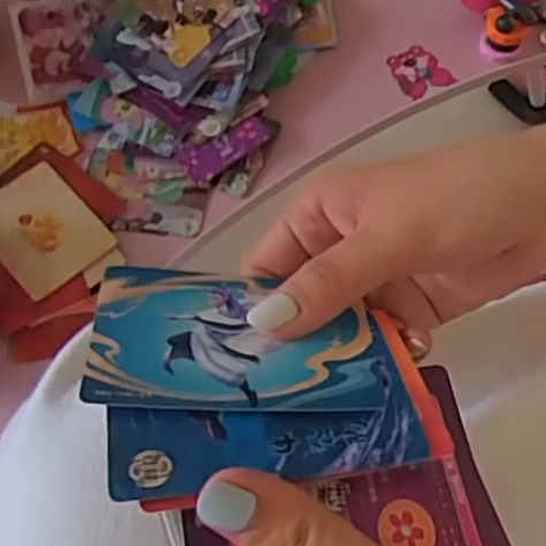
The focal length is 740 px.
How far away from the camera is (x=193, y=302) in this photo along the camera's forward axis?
0.24 meters

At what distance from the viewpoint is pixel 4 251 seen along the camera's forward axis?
472 mm

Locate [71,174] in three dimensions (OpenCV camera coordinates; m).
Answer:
(-0.135, -0.067, 0.501)

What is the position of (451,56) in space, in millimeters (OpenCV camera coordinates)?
(130, -158, 528)

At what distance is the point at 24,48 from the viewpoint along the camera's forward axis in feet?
1.71

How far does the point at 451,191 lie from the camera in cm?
23.9

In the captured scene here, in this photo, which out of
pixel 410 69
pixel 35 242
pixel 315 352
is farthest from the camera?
pixel 410 69

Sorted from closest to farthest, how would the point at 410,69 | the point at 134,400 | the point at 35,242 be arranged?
the point at 134,400
the point at 35,242
the point at 410,69

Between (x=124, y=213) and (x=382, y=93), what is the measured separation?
0.657 feet

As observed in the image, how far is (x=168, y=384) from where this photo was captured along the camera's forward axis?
21.3cm

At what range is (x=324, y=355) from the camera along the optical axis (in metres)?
0.23

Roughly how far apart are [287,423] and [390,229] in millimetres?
71

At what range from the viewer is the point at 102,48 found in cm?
51.6

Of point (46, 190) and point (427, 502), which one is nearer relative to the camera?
point (427, 502)

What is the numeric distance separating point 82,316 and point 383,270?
10.79 inches

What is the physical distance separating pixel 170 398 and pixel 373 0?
0.44m

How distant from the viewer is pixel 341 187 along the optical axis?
10.13 inches

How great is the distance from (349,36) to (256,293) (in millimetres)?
350

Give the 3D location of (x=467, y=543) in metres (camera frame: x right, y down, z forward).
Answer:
(0.054, 0.074, 0.210)

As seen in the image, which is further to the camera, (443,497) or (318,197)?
(318,197)

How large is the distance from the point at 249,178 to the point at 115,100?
0.11 metres

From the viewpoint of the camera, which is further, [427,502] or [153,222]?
[153,222]

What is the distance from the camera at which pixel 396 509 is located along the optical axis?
211mm
